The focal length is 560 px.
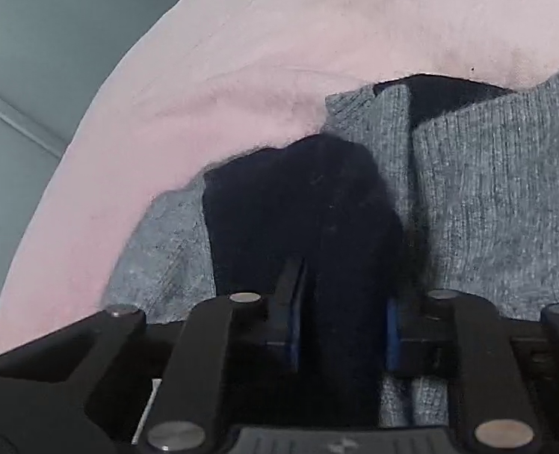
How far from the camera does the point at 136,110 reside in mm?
592

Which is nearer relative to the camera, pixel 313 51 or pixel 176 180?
pixel 313 51

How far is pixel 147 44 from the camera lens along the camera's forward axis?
2.402ft

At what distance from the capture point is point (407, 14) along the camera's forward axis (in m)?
0.268

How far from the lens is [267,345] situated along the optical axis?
9.4cm

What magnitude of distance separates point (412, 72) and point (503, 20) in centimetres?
4.8

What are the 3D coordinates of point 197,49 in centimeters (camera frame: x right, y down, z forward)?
(-8.3, -17.1, 52.5)

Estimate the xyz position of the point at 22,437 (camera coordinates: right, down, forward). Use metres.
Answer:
(-0.031, 0.026, 0.059)

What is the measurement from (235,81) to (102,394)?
35.4 cm

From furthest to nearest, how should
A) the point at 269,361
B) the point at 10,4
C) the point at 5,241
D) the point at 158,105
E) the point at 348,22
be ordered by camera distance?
the point at 10,4, the point at 5,241, the point at 158,105, the point at 348,22, the point at 269,361

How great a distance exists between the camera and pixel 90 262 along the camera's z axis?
46.4cm

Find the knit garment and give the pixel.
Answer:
[535, 209]

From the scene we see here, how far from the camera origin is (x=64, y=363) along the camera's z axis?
8.0 cm

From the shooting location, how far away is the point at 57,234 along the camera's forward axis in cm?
60.9

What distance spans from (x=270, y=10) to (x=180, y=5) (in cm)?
32.0

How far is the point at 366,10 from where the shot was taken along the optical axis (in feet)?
1.003

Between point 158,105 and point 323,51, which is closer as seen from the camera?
point 323,51

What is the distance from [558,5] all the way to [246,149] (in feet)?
0.664
